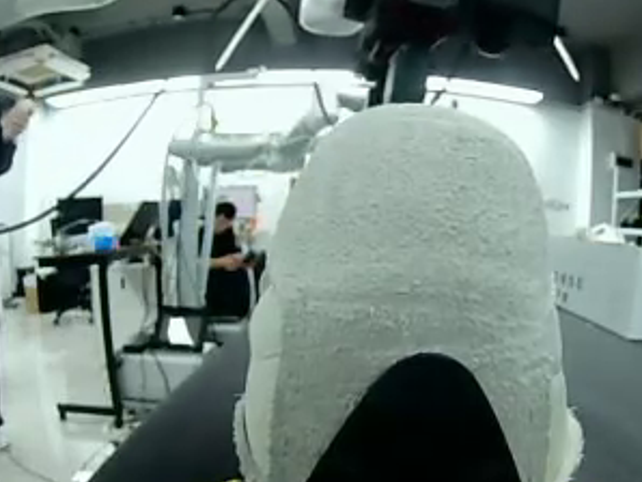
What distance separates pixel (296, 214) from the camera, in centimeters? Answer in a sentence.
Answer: The distance between the lens and pixel (296, 214) is 9.0 cm.
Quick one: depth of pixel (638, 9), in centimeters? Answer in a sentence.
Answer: Looking through the camera, pixel (638, 9) is about 317.8 cm away.
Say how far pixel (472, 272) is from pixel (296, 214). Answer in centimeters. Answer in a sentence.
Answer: The vector from pixel (472, 272) to pixel (296, 214) has a length of 3.5 cm.
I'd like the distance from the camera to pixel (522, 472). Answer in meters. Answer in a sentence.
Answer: Along the camera's viewing axis, pixel (522, 472) is 0.070 m out.
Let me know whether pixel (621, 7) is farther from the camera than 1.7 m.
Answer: Yes
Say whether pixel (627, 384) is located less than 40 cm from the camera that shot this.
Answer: Yes
